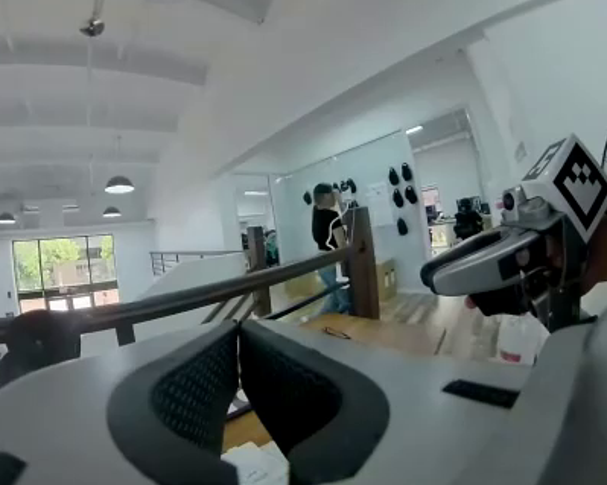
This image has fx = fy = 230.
How far into the scene is the surface at (429,177), counting from the camera, in centimeters? Answer in JSON.
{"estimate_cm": 614}
Depth of the surface at (280,225) minus depth of the surface at (190,11), in centimeters? Answer in JSON.
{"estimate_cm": 297}
How distant is the surface at (429,177) from the surface at (387,288), in centimeters? Answer in JSON.
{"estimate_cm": 427}
In this picture, how far from the camera is the surface at (387,288), in centimeters? Answer in JSON.
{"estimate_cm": 342}
Give me the direct distance from the surface at (69,76) to the surface at (280,225). Use centimeters. Answer in JSON.
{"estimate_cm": 437}
